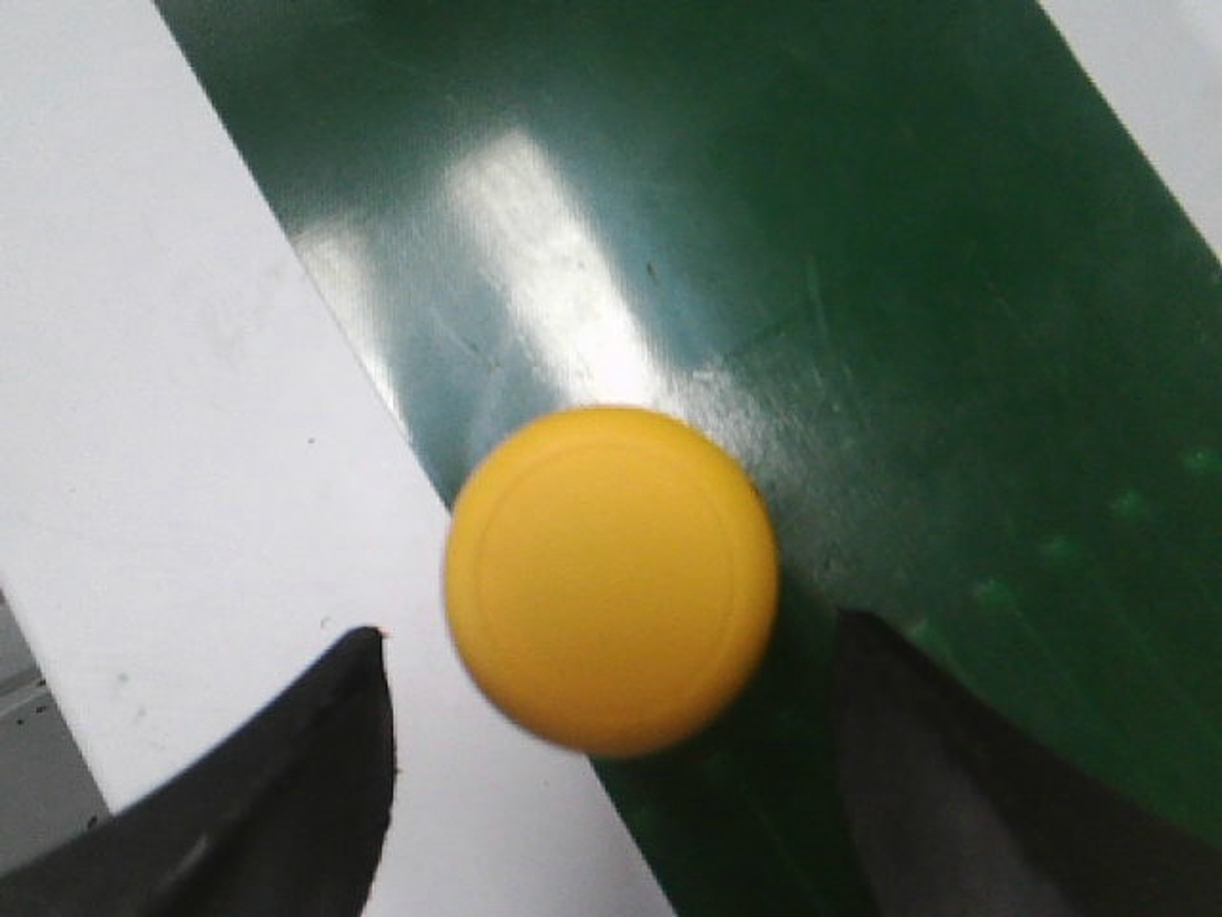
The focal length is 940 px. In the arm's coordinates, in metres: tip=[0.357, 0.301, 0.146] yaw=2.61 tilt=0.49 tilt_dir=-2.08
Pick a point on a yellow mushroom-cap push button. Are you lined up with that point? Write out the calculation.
Yellow mushroom-cap push button: pixel (611, 575)
Going straight down, the gripper lands at: (628, 694)
Gap right in the image ~ -0.002 m
Gap up in the image ~ 0.015 m
Image right, in the arm's axes = (cos(yaw), sin(yaw)) = (cos(2.61), sin(2.61)) = (-0.862, 0.507)
Image up, in the arm's axes = (-sin(yaw), cos(yaw)) = (-0.507, -0.862)
Move = gap right * image right + gap up * image up = -0.002 * (-0.862, 0.507) + 0.015 * (-0.507, -0.862) = (-0.006, -0.014) m
New position = tip + move = (0.357, 0.301) + (-0.006, -0.014) = (0.351, 0.287) m
Length of the move = sqrt((-0.006)**2 + (-0.014)**2) = 0.015 m
Lined up (within 0.02 m)? 0.015 < 0.02, so yes
